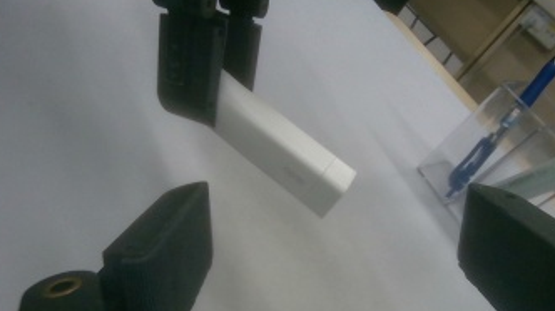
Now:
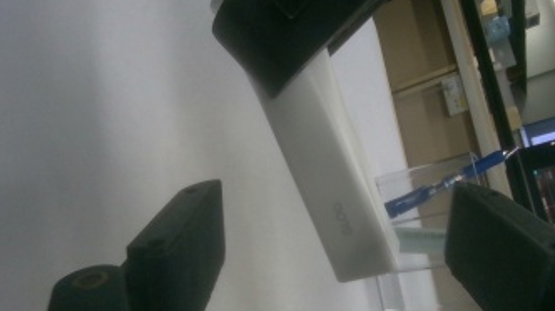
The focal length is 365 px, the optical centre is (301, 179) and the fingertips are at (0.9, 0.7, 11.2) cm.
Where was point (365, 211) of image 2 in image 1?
[307, 167]
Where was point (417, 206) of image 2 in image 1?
[485, 161]
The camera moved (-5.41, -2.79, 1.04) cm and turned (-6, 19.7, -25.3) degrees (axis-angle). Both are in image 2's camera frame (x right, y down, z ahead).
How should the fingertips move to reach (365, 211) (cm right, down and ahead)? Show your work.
Same point in image 1: (307, 167)
Lens distortion: small
Corrected for the turn = (307, 167) rotated by (6, -19.7, 25.3) degrees = (195, 103)
Disparity in x = 195 - 365 = -170 px
Pixels from centre = 195 - 301 = -106 px
Depth = (focal length * move right - pixels from centre * move ahead) / disparity = (365 * (-5.41) - (-106) * 1.04) / (-170) = (-1974.65 - (-110.24)) / (-170) = -1864.41 / (-170) = 11.0 cm
Right of the camera = (x - centre x) * depth / focal length = (365 - 301) * 11.0 / 365 = 1.9 cm
Down from the camera = (y - centre y) * depth / focal length = (211 - 179) * 11.0 / 365 = 1.0 cm
From the fingertips = (right, down, depth) - fingertips = (1.9, 1.0, 11.0) - (0.9, 0.7, 11.2) = (1.0, 0.3, -0.2) cm
Would the fingertips close on that exact spot? yes
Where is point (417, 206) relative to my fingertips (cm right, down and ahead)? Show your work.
Same point in image 1: (485, 161)
Lens distortion: small
Corrected for the turn = (485, 161) rotated by (6, -19.7, 25.3) degrees = (349, 174)
Disparity in x = 349 - 417 = -68 px
Pixels from centre = 349 - 301 = 48 px
Depth = (focal length * move right - pixels from centre * move ahead) / disparity = (365 * (-5.41) - 48 * 1.04) / (-68) = (-1974.65 - 49.92) / (-68) = -2024.57 / (-68) = 29.8 cm
Right of the camera = (x - centre x) * depth / focal length = (417 - 301) * 29.8 / 365 = 9.5 cm
Down from the camera = (y - centre y) * depth / focal length = (206 - 179) * 29.8 / 365 = 2.2 cm
From the fingertips = (right, down, depth) - fingertips = (9.5, 2.2, 29.8) - (0.9, 0.7, 11.2) = (8.6, 1.5, 18.6) cm
Would the fingertips close on that exact spot? no
